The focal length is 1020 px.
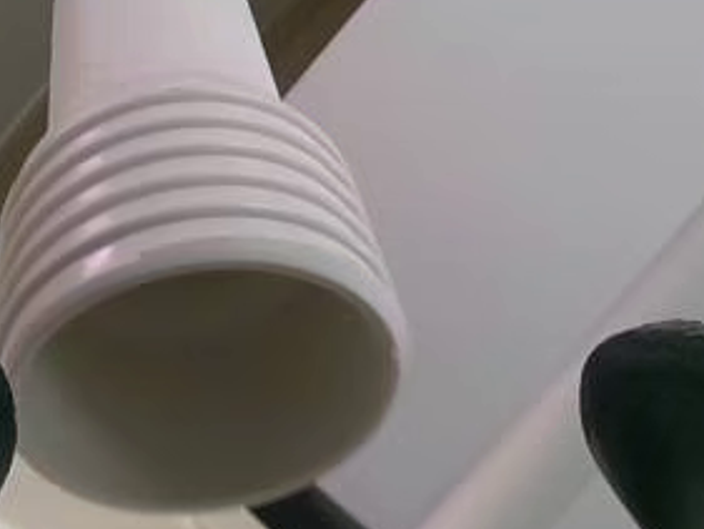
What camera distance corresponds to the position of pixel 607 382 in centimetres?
10.1

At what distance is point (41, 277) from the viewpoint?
0.100 metres

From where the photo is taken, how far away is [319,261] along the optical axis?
0.333ft

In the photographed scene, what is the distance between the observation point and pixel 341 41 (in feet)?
2.228

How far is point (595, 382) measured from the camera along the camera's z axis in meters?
0.103

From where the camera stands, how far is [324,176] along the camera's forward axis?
10.6 centimetres

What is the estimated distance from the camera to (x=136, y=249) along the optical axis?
0.325ft

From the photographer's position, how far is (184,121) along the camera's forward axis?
0.103 m
